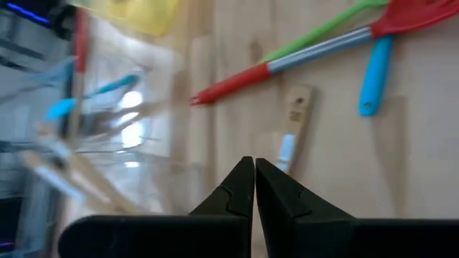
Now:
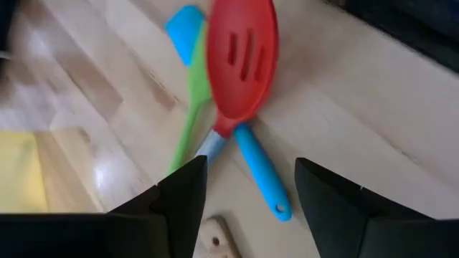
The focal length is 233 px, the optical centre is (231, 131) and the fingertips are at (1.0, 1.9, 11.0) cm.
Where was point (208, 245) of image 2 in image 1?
[291, 100]
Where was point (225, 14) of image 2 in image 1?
out of view
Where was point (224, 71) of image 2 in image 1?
out of view
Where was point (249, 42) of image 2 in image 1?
out of view
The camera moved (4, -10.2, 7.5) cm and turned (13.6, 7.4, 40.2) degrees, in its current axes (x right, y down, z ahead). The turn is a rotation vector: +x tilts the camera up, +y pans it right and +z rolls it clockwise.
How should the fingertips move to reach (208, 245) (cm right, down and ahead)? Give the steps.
Same point in image 1: (291, 100)
Lens distortion: small
Corrected for the turn = (291, 100) rotated by (-13.6, -7.4, -40.2) degrees = (247, 131)
Parallax in y = 131 - 245 = -114 px
Pixels from centre = 131 - 131 = 0 px
Depth = (focal length * move down - pixels from centre * move ahead) / parallax = (233 * (-10.2) - 0 * 7.5) / (-114) = (-2376.6 - 0) / (-114) = -2376.6 / (-114) = 20.8 cm
Right of the camera = (x - centre x) * depth / focal length = (208 - 231) * 20.8 / 233 = -2.1 cm
Down from the camera = (y - centre y) * depth / focal length = (245 - 131) * 20.8 / 233 = 10.2 cm
From the fingertips = (right, down, depth) - fingertips = (-2.1, 10.2, 20.8) - (1.0, 1.9, 11.0) = (-3.1, 8.3, 9.8) cm
Between the fingers? no
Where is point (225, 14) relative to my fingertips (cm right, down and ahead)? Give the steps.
Same point in image 1: out of view, so can't triangulate
Estimated depth ≈ 15.9 cm
Right of the camera = (x - centre x) * depth / focal length = (225 - 231) * 15.9 / 233 = -0.4 cm
Down from the camera = (y - centre y) * depth / focal length = (14 - 131) * 15.9 / 233 = -8.0 cm
From the fingertips = (right, down, depth) - fingertips = (-0.4, -8.0, 15.9) - (1.0, 1.9, 11.0) = (-1.4, -9.9, 4.9) cm
Between the fingers? no
